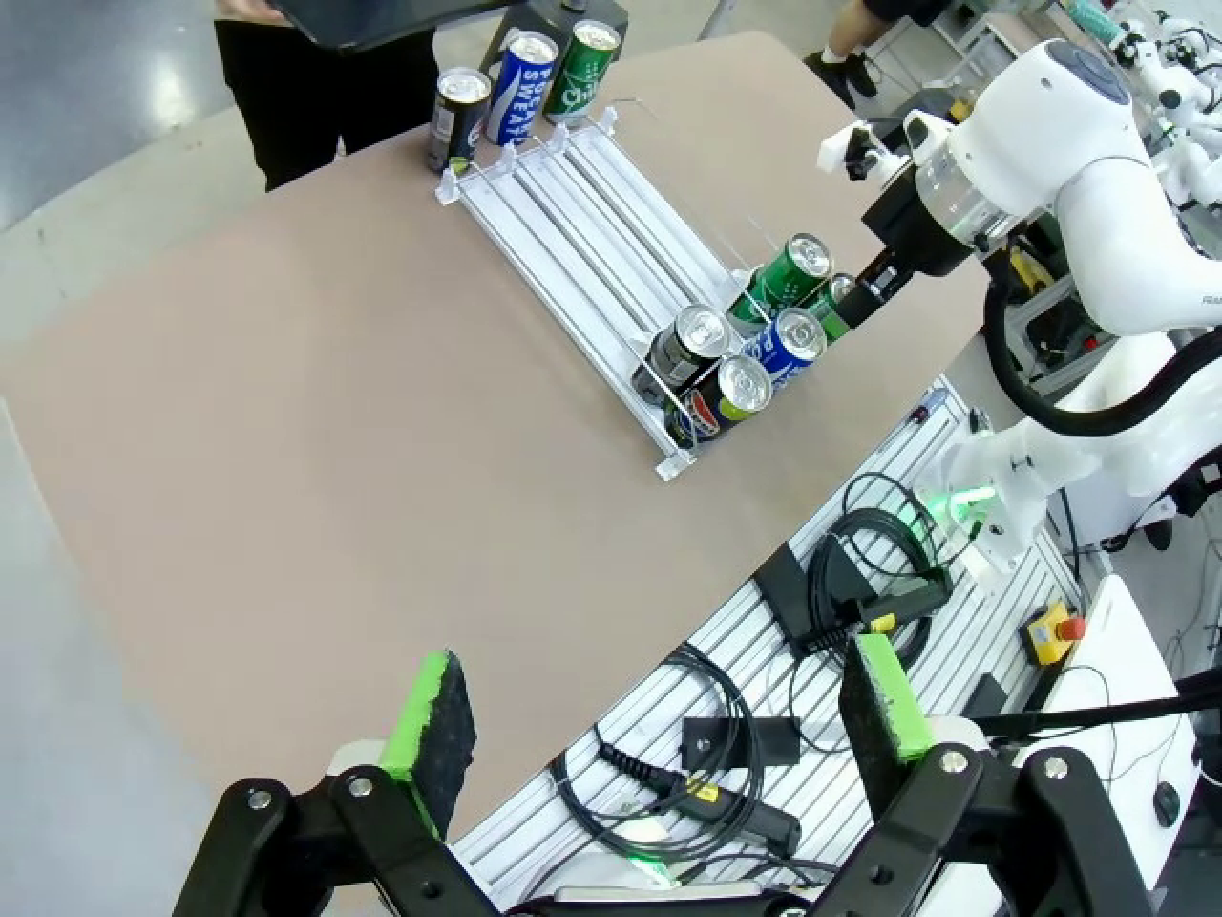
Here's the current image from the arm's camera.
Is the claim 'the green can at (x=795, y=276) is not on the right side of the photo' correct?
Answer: no
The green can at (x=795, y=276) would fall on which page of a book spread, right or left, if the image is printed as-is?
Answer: right
